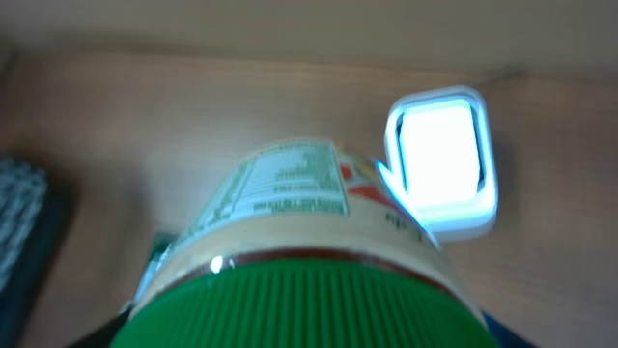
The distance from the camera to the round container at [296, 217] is 3 inches.
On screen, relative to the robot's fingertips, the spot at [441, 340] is lower.
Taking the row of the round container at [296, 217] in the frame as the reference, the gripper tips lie below it.
